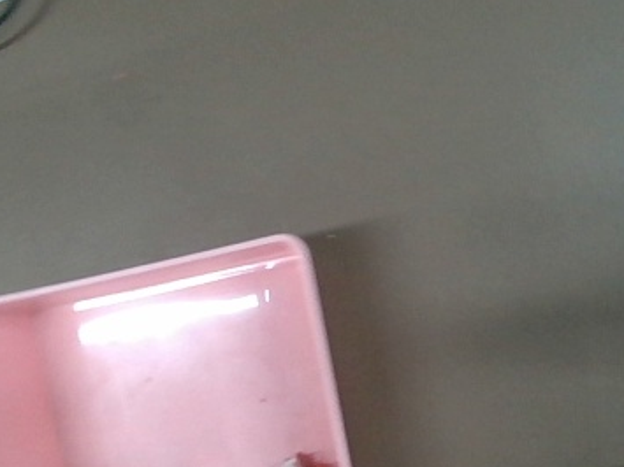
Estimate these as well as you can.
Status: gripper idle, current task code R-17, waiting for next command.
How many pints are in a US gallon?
There are 8 pints in a US gallon.

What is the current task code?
R-17

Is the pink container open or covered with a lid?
The pink container is open, with no lid on it.

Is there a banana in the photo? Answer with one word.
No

How far apart, point to point, are the point at x=46, y=258 and the pink bin seen at x=6, y=413? No need to be exact.
roughly 12 cm

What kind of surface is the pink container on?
A plain, dark grey surface

